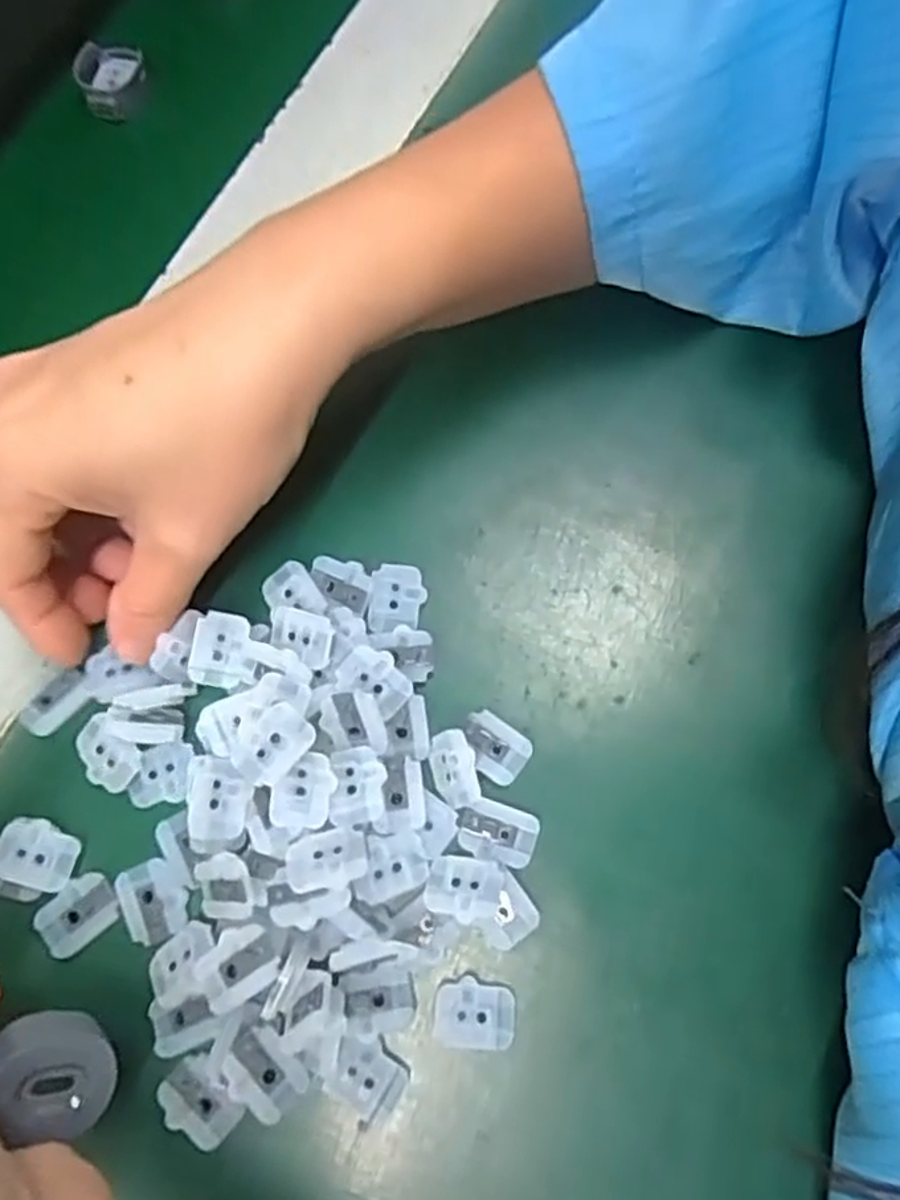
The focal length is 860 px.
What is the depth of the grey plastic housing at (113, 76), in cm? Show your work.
Edge pixels: (111, 46), (111, 121)
True size ~ 2.9 cm
Size in pixels = 121 - 46 = 75 px
Distance from the camera = focal length * true size / size in pixels = 860 * 2.9 / 75 = 33.3 cm
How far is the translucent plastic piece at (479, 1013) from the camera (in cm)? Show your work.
Edge pixels: (433, 1013), (516, 1013)
True size ~ 2.2 cm
Size in pixels = 516 - 433 = 83 px
Distance from the camera = focal length * true size / size in pixels = 860 * 2.2 / 83 = 22.8 cm
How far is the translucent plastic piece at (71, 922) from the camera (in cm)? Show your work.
Edge pixels: (43, 943), (112, 886)
True size ~ 2.5 cm
Size in pixels = sqrt((112 - 43)**2 + (943 - 886)**2) = 89 px
Distance from the camera = focal length * true size / size in pixels = 860 * 2.5 / 89 = 24.2 cm
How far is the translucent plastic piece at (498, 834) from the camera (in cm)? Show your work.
Edge pixels: (457, 819), (536, 844)
True size ~ 2.3 cm
Size in pixels = sqrt((536 - 457)**2 + (844 - 819)**2) = 83 px
Distance from the camera = focal length * true size / size in pixels = 860 * 2.3 / 83 = 23.8 cm
